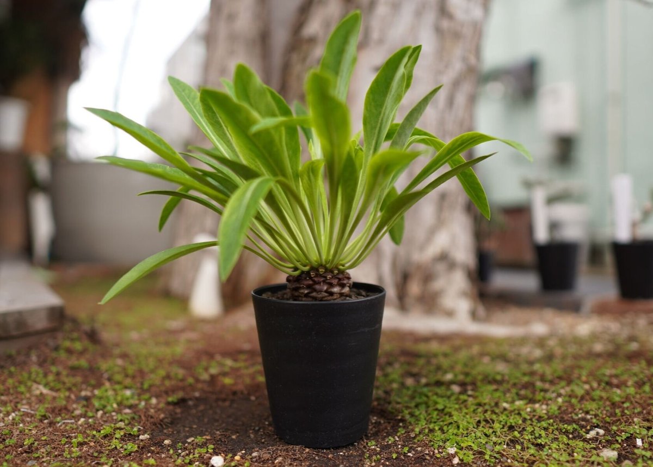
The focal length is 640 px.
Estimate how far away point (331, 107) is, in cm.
47.8
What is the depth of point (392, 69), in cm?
52.8
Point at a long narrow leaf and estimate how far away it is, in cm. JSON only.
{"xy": [164, 174], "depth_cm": 51.2}
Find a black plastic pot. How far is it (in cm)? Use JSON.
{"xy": [320, 365], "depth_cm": 55.5}
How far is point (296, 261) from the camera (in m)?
0.587
